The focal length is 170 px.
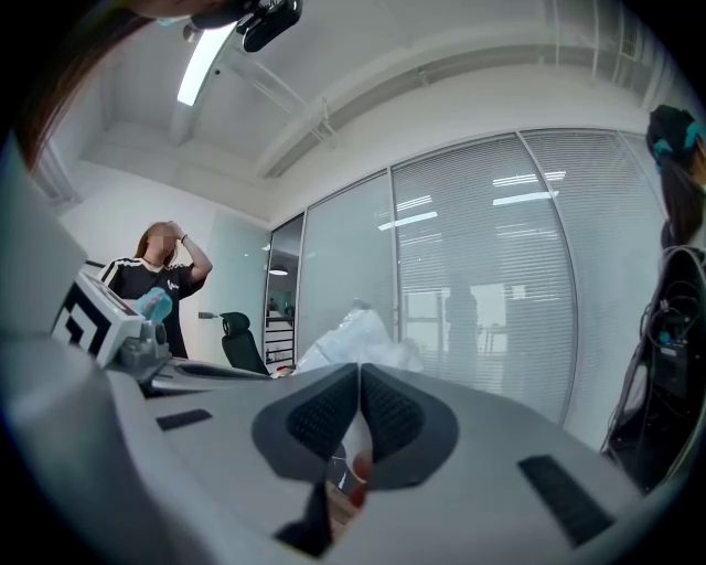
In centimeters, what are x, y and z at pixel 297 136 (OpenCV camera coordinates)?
(-81.8, -195.9, 177.0)

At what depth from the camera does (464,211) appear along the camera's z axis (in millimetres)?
923

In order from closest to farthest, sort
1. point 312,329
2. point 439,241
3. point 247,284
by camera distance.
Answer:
point 439,241, point 312,329, point 247,284

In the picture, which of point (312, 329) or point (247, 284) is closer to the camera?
point (312, 329)

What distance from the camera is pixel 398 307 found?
108.9 cm

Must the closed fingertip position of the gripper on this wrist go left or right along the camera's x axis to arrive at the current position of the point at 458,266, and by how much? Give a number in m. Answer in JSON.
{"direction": "right", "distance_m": 0.617}

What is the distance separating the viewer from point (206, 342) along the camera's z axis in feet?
4.921

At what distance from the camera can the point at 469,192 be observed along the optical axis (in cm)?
91.4

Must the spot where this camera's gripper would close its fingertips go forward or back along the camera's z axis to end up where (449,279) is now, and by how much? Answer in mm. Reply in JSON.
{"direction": "forward", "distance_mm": 827}

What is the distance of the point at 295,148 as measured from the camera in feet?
6.897

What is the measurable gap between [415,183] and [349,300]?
107.3 centimetres

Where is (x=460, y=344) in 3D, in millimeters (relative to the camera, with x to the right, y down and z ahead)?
(594, 374, 833)

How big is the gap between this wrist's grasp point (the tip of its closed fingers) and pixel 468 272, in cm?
101.8

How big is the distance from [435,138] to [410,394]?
1.755 meters

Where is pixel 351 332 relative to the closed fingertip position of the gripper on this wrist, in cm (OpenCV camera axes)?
(0.2, -1.0, 2.6)

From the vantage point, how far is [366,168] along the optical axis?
57.79 inches

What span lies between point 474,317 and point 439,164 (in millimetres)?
1125

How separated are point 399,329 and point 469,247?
26.75 inches

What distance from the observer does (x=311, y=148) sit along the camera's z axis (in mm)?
2160

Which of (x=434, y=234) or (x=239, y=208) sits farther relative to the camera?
(x=239, y=208)

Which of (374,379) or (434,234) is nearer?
(374,379)

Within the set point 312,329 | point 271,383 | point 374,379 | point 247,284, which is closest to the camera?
point 271,383

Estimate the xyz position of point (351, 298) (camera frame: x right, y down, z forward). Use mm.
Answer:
(-48, 149, 1327)

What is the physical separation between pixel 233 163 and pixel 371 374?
333.6 centimetres

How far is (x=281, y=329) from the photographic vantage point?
96.39 inches

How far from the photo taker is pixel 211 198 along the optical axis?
1725mm

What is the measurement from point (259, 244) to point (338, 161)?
1.606 metres
